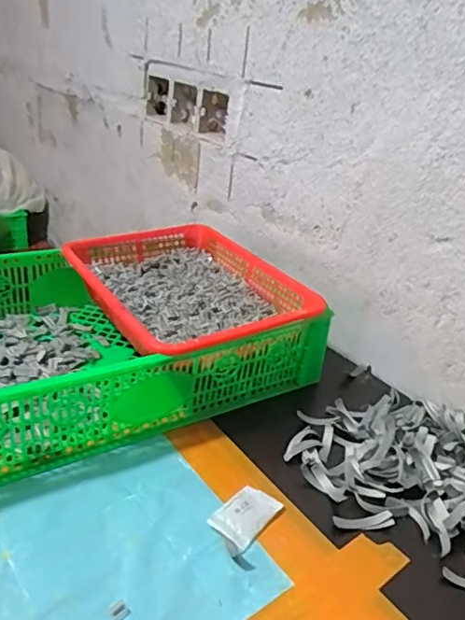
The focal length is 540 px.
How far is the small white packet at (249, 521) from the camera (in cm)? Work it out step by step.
Endpoints: (278, 501), (230, 555)
Physical span ~ 6.4 cm
Apparent span = sqrt((278 - 230)**2 + (555 - 501)**2) = 72 px
Depth = focal length * physical span / apparent span = 540 * 6.4 / 72 = 48.0 cm
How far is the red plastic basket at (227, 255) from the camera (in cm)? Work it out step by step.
Endpoints: (62, 246), (326, 308)
Physical span ~ 34.7 cm
Apparent span = sqrt((326 - 62)**2 + (308 - 246)**2) = 271 px
Depth = focal length * physical span / apparent span = 540 * 34.7 / 271 = 69.1 cm
